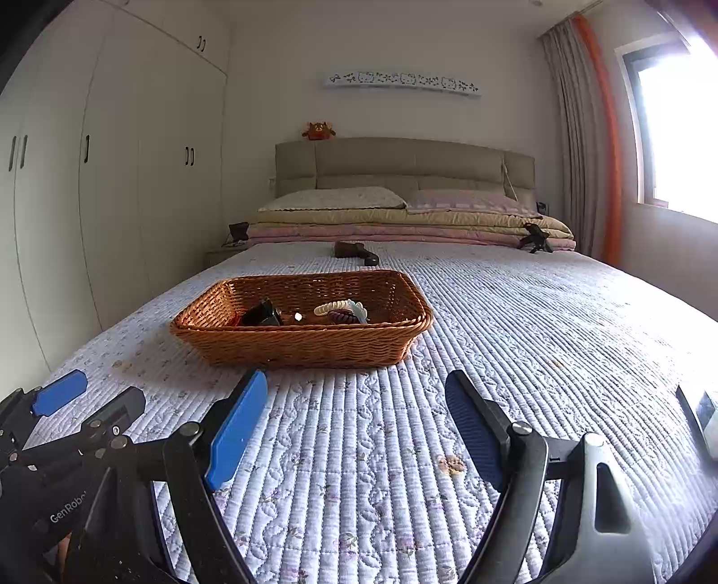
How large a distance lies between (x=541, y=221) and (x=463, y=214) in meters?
0.45

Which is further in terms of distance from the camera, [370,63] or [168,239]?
[370,63]

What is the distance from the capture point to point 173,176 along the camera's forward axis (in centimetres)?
127.2

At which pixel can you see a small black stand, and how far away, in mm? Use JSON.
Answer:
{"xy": [534, 238], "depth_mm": 1112}

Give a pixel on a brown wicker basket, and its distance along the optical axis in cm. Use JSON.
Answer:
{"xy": [296, 348], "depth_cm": 26.8}

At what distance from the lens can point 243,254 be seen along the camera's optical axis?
0.97 meters

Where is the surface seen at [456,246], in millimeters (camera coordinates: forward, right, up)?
(1113, 419, 225)

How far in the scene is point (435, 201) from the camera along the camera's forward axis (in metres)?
1.25

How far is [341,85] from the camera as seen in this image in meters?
1.55

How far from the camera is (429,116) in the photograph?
1639 mm

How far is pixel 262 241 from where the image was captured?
122.4 centimetres

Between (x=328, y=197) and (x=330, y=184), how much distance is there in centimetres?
48.4

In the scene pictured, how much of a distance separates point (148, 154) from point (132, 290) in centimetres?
74.0

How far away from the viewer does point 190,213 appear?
1.50 metres

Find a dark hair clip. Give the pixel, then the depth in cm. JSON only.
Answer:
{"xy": [263, 315], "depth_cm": 30.7}

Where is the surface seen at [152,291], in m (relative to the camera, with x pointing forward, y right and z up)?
(1.198, -1.115, 0.043)

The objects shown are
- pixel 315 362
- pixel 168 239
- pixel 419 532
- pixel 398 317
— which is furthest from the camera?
pixel 168 239

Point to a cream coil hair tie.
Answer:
(332, 307)

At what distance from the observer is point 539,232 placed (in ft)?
3.49

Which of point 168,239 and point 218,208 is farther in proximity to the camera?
point 218,208

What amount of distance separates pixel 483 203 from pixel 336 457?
4.568ft
